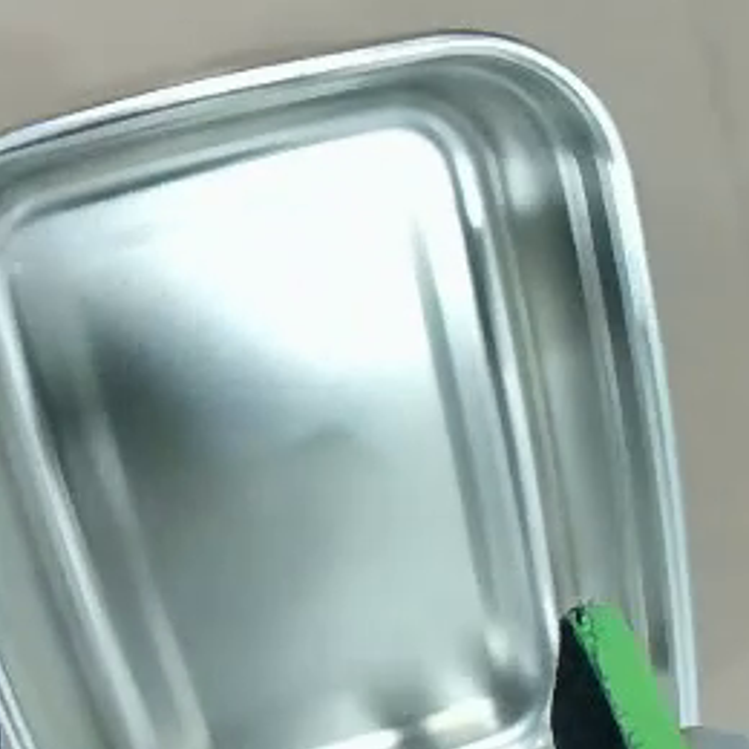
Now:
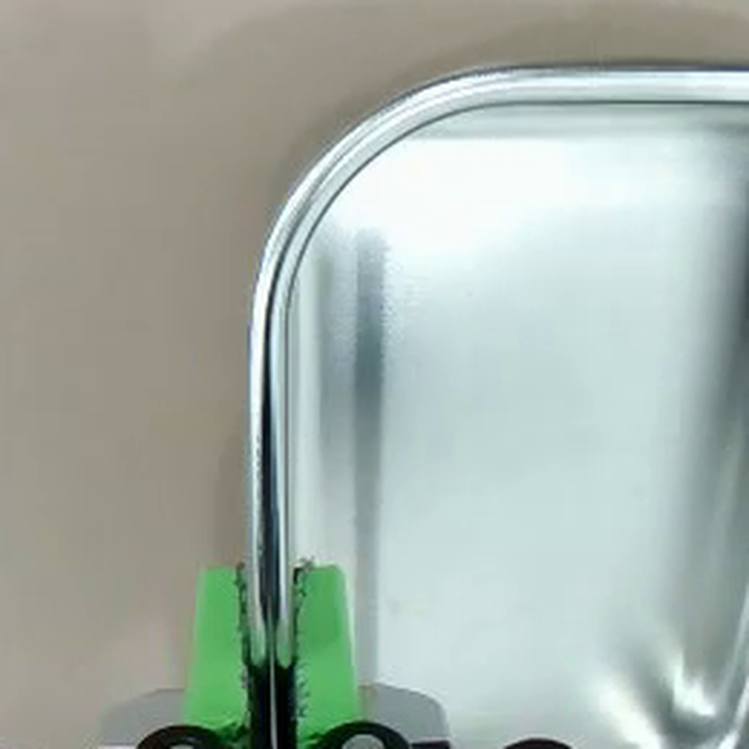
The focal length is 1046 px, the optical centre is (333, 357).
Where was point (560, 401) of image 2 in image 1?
[348, 404]
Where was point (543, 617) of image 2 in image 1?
[381, 601]
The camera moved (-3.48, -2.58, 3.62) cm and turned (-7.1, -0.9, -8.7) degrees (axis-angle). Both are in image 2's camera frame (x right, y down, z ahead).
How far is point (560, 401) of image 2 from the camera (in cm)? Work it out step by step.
Match in image 1: (348, 404)
Lens distortion: small
Without the rotation = (348, 404) rotated by (7.1, 0.9, 8.7) degrees = (367, 278)
Disparity in x = 367 - 560 = -193 px
Pixels from centre = 367 - 333 = 34 px
Depth = (focal length · move right - pixels from centre · move ahead) / disparity = (1046 · (-3.48) - 34 · 3.62) / (-193) = (-3640.08 - 123.08) / (-193) = -3763.16 / (-193) = 19.5 cm
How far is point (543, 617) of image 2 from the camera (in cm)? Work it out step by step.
Match in image 1: (381, 601)
Lens distortion: too large to triangulate
Estimated depth ≈ 21.0 cm
